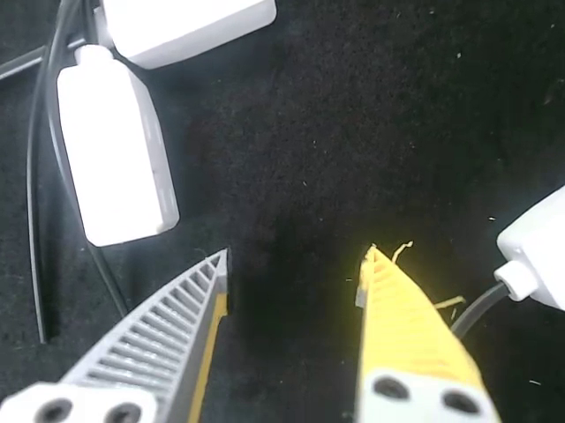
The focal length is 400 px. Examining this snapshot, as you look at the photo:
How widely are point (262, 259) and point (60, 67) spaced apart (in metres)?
0.09

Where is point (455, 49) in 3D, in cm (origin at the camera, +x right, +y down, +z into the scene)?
(6.3, -5.3, 13.8)

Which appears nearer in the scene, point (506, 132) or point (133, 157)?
point (133, 157)

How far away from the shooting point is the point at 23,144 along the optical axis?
0.14 metres

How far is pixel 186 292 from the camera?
3.88 inches

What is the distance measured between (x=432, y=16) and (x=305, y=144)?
0.06 m

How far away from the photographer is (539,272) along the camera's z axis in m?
0.13

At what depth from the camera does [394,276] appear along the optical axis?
0.11 m

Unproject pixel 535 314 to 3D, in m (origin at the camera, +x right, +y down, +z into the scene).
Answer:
(0.091, 0.037, 0.139)

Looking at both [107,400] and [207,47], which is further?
[207,47]

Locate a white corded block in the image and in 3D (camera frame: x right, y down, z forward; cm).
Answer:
(114,168), at (-4.3, -1.0, 10.9)

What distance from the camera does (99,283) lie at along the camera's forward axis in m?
0.14

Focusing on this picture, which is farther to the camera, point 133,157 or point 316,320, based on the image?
point 316,320

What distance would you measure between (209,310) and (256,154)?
6.2cm

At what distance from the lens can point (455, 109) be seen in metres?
0.14

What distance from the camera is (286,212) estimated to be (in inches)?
5.46

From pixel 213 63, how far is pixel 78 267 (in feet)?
0.28

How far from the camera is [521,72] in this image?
0.14 metres
